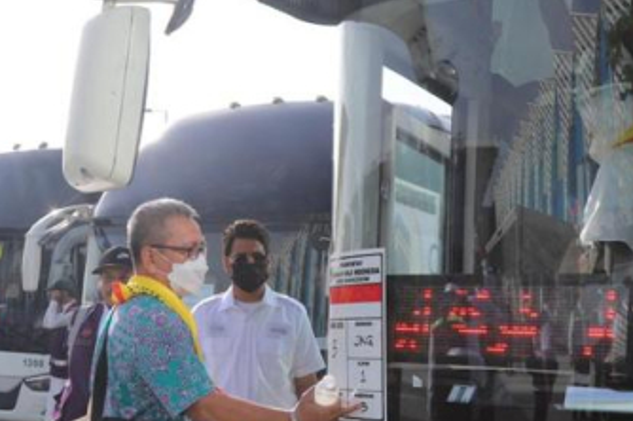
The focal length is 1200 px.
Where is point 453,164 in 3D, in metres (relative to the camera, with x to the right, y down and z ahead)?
(0.35, -0.11, 3.01)

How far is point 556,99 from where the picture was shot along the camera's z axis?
2883mm

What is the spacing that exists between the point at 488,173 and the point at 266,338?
2.33 meters

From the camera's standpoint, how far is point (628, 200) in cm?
276

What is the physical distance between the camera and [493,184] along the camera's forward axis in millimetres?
2942

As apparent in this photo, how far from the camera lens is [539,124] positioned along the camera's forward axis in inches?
114

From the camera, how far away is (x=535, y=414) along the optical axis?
2.70m

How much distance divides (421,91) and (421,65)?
7 centimetres

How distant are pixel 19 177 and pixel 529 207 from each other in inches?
563

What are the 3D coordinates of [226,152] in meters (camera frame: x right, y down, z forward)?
(-0.73, -0.47, 9.92)

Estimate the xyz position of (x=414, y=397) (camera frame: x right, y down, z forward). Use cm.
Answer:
(24, 46, 291)

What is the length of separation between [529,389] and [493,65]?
31.6 inches

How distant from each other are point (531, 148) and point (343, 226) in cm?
60

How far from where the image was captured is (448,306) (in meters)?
2.93

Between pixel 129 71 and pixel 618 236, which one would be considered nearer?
pixel 618 236

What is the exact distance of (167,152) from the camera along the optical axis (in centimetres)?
1038

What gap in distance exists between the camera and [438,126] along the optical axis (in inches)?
121

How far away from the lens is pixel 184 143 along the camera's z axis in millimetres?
10325

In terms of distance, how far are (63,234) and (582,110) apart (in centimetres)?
990
